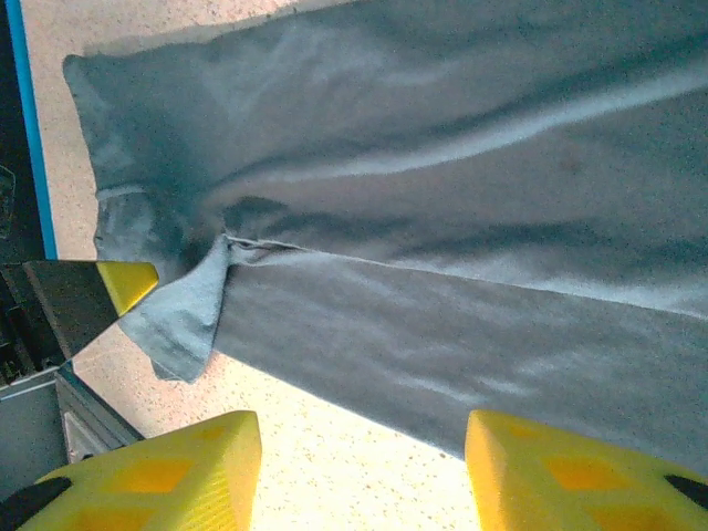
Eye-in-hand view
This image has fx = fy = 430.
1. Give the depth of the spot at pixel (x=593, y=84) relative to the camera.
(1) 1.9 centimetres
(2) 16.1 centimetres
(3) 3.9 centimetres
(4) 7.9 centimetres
2
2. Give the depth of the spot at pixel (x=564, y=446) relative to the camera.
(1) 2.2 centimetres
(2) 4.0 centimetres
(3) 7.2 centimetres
3
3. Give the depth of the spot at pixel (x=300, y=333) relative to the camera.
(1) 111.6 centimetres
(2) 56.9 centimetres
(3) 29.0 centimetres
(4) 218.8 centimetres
3
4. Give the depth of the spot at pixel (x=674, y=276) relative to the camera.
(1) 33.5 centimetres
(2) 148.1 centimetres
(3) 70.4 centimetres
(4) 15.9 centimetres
4
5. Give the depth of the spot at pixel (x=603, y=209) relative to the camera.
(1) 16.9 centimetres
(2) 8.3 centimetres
1
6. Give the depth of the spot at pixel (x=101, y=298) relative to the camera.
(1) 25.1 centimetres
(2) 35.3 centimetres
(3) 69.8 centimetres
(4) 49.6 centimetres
1
